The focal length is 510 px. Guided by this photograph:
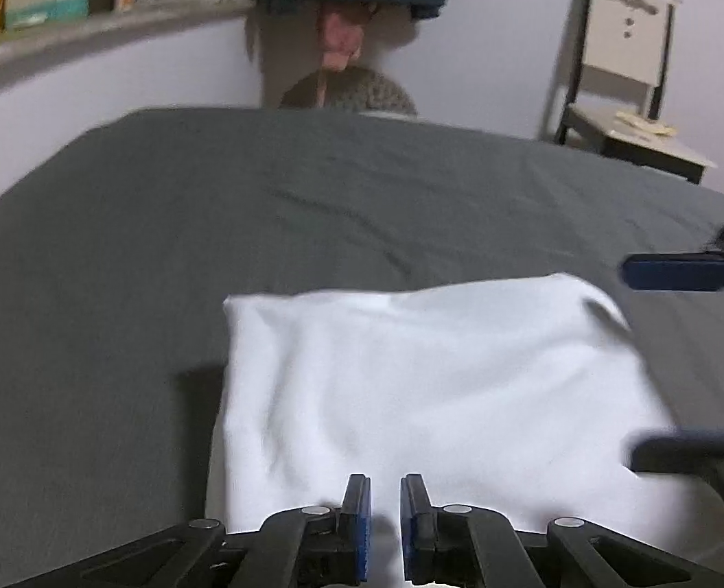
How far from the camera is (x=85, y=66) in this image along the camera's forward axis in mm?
567

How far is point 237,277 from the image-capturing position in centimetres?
28.8

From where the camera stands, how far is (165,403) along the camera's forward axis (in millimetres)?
201

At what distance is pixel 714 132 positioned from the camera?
5.478 feet

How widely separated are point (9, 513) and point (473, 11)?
185.1 cm

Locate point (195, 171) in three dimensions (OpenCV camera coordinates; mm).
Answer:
(-145, -110, 427)

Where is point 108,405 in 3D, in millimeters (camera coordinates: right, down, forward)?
(-108, 44, 196)

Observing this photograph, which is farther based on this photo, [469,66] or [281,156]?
[469,66]

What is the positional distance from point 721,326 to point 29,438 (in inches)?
16.81

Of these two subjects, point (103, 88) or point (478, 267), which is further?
point (103, 88)

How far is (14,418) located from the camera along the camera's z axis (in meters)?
0.181

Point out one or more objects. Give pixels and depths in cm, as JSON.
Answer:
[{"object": "grey bed", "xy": [111, 244], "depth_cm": 31.0}]

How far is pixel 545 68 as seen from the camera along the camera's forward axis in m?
1.656

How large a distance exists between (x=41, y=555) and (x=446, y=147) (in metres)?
0.538

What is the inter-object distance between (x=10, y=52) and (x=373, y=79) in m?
1.429

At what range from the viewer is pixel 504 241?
368mm

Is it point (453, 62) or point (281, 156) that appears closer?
point (281, 156)

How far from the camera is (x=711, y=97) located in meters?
1.602
